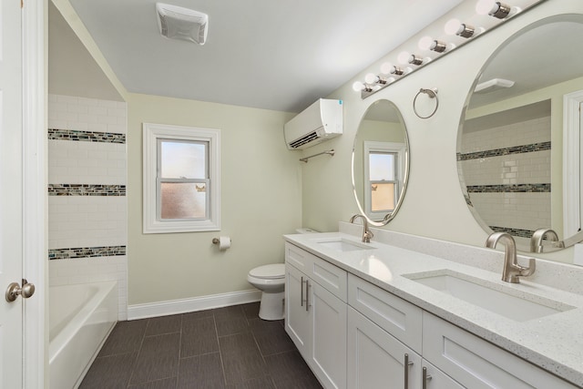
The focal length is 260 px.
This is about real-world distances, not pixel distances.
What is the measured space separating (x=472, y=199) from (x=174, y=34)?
1.98 metres

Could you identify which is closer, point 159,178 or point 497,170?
point 497,170

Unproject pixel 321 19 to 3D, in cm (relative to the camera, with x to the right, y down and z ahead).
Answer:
(18, -104, 153)

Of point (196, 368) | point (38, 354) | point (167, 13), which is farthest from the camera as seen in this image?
point (196, 368)

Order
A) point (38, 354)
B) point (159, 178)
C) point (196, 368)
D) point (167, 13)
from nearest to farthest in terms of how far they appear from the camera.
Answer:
point (38, 354) → point (167, 13) → point (196, 368) → point (159, 178)

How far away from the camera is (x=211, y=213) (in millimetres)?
2898

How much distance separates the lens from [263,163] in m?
3.10

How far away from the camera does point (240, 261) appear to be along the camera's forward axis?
2971 mm

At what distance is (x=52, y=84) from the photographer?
2.11m

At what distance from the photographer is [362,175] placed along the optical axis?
215 centimetres

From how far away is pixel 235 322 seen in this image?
250 cm

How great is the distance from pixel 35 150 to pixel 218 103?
2.01 meters

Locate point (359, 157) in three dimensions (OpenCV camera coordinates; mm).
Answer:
(576, -317, 2193)

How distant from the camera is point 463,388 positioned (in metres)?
0.76

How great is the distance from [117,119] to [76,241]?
1.23m

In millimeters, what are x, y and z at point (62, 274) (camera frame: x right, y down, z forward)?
(-2138, 748, 2410)

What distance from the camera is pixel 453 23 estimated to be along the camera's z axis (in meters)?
1.30

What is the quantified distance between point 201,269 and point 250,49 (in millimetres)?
2204

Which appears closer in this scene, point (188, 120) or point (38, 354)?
point (38, 354)

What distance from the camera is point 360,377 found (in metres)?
1.21

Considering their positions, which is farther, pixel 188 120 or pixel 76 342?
pixel 188 120

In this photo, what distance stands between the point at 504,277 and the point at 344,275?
67cm

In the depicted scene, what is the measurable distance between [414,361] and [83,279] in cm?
287
